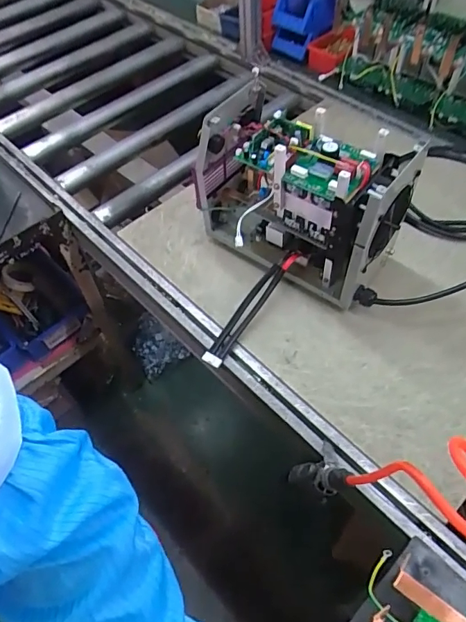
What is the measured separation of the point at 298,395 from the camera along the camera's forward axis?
656 millimetres

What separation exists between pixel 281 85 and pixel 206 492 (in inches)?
43.06

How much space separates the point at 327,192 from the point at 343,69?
0.600 metres

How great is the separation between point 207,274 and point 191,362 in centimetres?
70.2

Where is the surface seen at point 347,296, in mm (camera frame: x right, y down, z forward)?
(172, -22, 692)

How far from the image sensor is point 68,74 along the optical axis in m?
1.400

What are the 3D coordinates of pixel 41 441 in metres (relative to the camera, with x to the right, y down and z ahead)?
(-0.111, 0.076, 0.267)

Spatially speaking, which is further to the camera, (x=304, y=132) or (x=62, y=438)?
(x=304, y=132)

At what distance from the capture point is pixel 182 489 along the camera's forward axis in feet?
4.273

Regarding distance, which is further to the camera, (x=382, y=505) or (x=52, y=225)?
(x=52, y=225)

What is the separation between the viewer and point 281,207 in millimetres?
690

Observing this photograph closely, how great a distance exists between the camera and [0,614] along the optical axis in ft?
0.920

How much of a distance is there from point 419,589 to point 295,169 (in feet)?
1.648

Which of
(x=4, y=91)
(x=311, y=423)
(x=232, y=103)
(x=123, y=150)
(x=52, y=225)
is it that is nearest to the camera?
(x=311, y=423)

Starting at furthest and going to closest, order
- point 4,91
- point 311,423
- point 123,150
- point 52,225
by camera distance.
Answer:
point 4,91, point 123,150, point 52,225, point 311,423

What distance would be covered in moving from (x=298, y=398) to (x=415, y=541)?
22.1 centimetres

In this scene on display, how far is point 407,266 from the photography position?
0.766 m

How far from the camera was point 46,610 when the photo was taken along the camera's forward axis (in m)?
0.281

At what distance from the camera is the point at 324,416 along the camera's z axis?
633mm

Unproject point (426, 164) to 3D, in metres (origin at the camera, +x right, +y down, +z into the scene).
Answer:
(0.381, -0.287, 0.905)

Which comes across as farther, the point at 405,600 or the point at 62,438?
the point at 405,600

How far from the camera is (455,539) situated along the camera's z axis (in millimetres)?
537

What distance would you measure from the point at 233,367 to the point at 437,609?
38.3 cm
